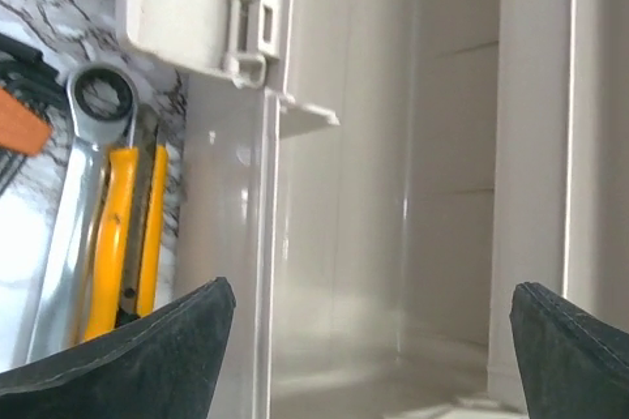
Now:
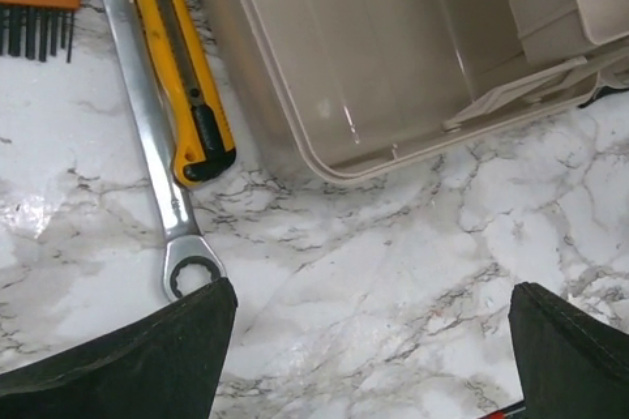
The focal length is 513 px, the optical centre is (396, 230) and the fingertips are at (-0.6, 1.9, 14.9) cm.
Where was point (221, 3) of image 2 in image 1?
[211, 198]
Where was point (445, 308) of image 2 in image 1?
out of view
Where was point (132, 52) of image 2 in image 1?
[74, 224]
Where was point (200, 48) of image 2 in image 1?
[157, 240]
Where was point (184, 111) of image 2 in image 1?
[107, 312]
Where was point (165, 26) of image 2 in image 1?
[130, 211]
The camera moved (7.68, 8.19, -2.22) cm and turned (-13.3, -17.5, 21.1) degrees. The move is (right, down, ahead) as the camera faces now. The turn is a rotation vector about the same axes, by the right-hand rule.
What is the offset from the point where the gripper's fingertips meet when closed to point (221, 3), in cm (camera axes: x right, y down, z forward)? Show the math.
In image 1: (211, 198)
Lens distortion: small
Without the rotation = (211, 198) rotated by (13.3, 17.5, -21.1) degrees = (349, 122)
Disparity in x = 349 - 221 = 128 px
Pixels from centre = 349 - 396 = -47 px
Depth = (focal length · move right - pixels from centre · move ahead) / disparity = (513 · 7.68 - (-47) · (-2.22)) / 128 = (3939.84 - 104.34) / 128 = 3835.5 / 128 = 30.0 cm
Right of the camera ≈ -10.4 cm
Down from the camera ≈ -13.5 cm
Offset = (right, down, depth) - fingertips = (-10.4, -13.5, 30.0) - (-0.6, 1.9, 14.9) = (-9.8, -15.4, 15.1) cm
Would closing now pinch that exact spot? no
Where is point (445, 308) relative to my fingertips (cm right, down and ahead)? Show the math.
In image 1: out of view, so can't triangulate
Depth ≈ 39.5 cm
Right of the camera = (x - centre x) · depth / focal length = (445 - 396) · 39.5 / 513 = 3.8 cm
Down from the camera = (y - centre y) · depth / focal length = (308 - 230) · 39.5 / 513 = 6.0 cm
Offset = (right, down, depth) - fingertips = (3.8, 6.0, 39.5) - (-0.6, 1.9, 14.9) = (4.4, 4.1, 24.6) cm
Would closing now pinch that exact spot? no
